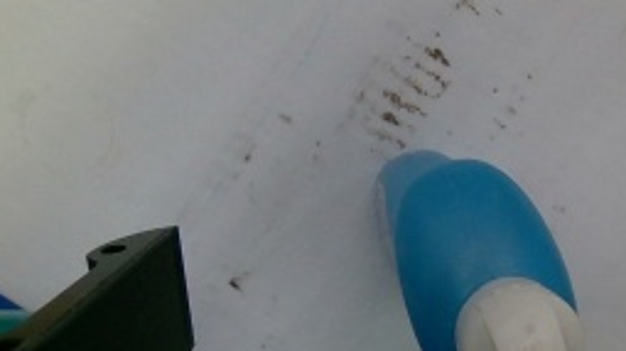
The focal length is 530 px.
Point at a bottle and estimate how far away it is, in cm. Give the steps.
Location: (482, 268)
Edge pixels: (409, 308), (562, 263)
Apparent size = √((562 − 409)² + (308 − 263)²) = 159 px
Real size ≈ 4.8 cm
Depth = focal length × real size / apparent size = 530 × 4.8 / 159 = 16.0 cm
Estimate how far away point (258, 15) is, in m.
0.298
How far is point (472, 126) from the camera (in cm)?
31.7
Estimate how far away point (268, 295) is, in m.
0.324
